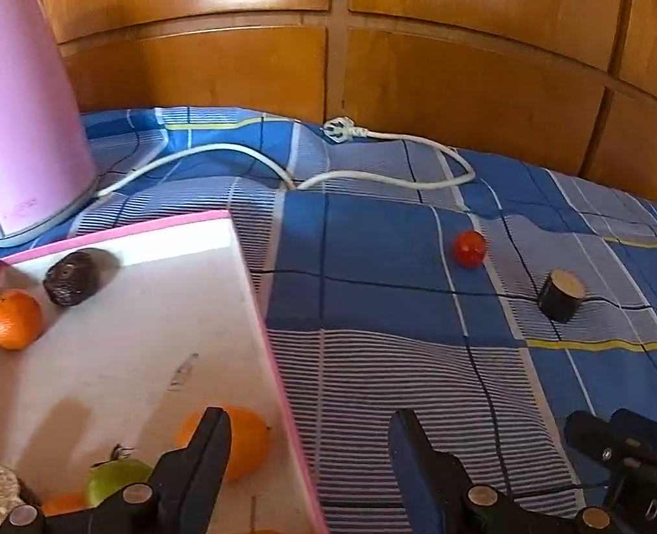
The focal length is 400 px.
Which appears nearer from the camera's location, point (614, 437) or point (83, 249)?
point (614, 437)

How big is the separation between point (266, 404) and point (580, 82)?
552mm

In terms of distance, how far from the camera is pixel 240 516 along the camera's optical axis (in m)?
0.139

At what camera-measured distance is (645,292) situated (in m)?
0.300

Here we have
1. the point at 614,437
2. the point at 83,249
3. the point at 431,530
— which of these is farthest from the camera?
the point at 83,249

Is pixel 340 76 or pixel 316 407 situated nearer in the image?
pixel 316 407

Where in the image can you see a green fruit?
[117, 477]

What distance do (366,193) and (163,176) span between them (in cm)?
19.1

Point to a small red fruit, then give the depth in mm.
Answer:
(469, 248), 290 mm

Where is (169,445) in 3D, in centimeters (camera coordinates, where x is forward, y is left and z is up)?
(16.2, 7.4, -8.2)

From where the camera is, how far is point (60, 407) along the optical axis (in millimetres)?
167

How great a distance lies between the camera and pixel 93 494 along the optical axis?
113mm

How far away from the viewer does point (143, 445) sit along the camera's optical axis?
160mm

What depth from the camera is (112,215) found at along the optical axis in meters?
0.297

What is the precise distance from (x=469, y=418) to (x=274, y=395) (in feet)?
0.346

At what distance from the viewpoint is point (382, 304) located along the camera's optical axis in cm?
25.8

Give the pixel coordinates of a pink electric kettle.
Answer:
(7, 120)

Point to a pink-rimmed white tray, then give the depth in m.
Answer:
[264, 356], 0.179 m

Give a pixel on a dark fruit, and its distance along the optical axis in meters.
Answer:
[71, 277], 0.220 meters

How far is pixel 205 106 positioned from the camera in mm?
450

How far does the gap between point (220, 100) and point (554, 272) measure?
407 mm

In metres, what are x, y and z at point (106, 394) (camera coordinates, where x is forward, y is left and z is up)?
(0.179, 0.117, -0.065)
